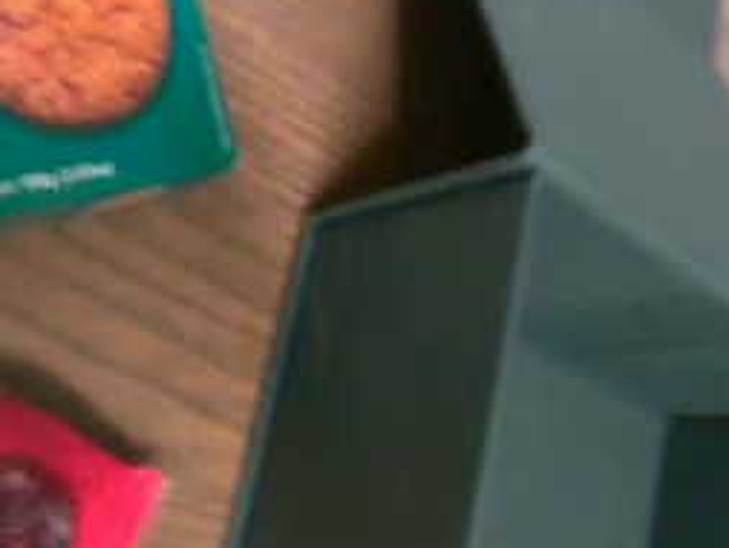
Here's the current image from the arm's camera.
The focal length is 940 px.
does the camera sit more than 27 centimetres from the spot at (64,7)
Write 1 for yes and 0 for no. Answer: 0
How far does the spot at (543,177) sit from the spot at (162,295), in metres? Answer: 0.100
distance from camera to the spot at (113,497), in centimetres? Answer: 21.1
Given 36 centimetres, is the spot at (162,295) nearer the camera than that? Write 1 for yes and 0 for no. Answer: 1
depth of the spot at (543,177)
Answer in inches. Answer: 9.2
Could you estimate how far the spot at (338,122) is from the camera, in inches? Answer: 11.8
